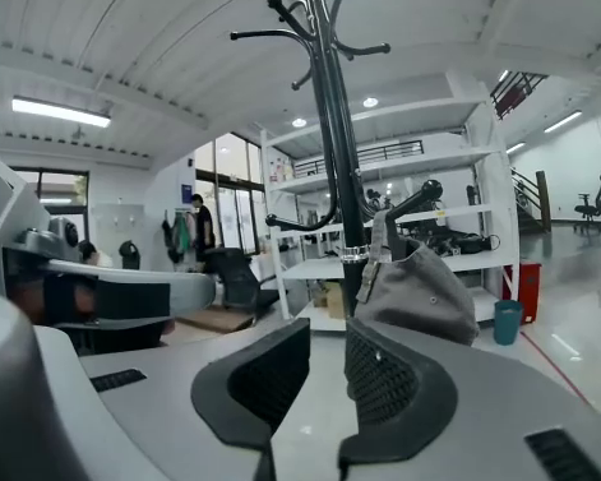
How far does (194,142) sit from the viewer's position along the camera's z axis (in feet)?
9.34

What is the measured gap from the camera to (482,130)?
1.00m

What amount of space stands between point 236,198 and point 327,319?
192.47 inches

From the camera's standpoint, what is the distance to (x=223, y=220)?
5.16 metres

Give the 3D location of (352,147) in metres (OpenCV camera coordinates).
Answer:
(0.074, -0.135, 0.252)

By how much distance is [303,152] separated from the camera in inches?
75.79

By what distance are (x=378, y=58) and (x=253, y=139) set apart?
5.29 metres

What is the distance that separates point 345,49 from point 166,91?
2634mm

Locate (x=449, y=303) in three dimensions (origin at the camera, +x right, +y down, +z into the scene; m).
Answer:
(0.138, 0.062, 0.147)

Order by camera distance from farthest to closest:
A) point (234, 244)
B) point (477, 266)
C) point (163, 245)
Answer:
point (234, 244) → point (163, 245) → point (477, 266)

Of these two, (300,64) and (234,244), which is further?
(234,244)

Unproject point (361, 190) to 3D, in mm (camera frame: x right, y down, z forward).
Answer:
(88, -72, 262)

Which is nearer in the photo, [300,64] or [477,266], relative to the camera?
[477,266]

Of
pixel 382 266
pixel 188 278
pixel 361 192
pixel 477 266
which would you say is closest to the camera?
pixel 188 278

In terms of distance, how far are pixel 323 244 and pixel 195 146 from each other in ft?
9.36

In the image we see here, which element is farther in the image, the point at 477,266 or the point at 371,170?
the point at 371,170

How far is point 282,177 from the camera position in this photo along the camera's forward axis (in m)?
1.61

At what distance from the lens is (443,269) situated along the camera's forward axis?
158 mm

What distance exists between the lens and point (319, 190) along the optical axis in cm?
198.1

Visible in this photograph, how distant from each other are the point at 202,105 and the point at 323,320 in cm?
295.0

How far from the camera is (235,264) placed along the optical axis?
5.196ft

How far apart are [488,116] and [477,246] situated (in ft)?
3.46

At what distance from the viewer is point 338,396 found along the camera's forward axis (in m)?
1.01
